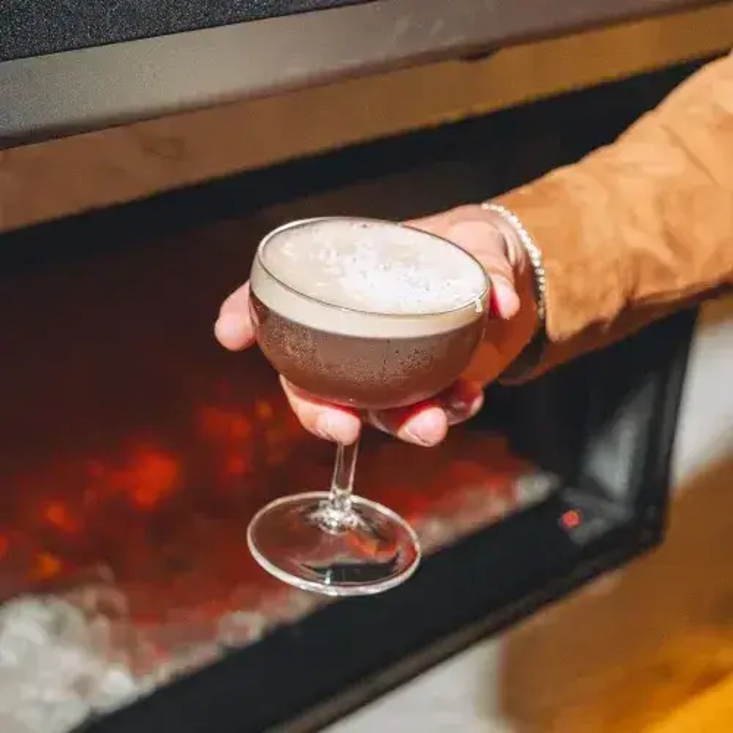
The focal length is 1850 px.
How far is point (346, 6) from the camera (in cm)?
76.0
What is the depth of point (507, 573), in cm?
105.6
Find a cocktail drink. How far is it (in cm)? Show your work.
Pixel: (359, 361)
Edges: (327, 592), (377, 223)
Span in the image = sqrt((377 - 327)^2 + (592 - 223)^2) = 372 px
Actual span: about 14.1 cm
Distance from the camera = focal length * actual span / span in the image = 1850 * 14.1 / 372 = 70.1 cm
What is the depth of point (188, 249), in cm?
88.2
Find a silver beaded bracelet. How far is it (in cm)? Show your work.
Pixel: (538, 288)
Edges: (512, 211), (534, 367)
Span in the image = sqrt((534 - 512)^2 + (367 - 211)^2) = 158 px
Actual span: about 7.0 cm
Distance from the camera = focal length * actual span / span in the image = 1850 * 7.0 / 158 = 82.0 cm
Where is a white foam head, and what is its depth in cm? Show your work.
Pixel: (368, 279)
Edges: (254, 264), (485, 291)
Span in the image = sqrt((485 - 254)^2 + (291 - 264)^2) = 233 px
Actual span: about 8.8 cm
Distance from the camera = focal length * actual span / span in the image = 1850 * 8.8 / 233 = 69.9 cm
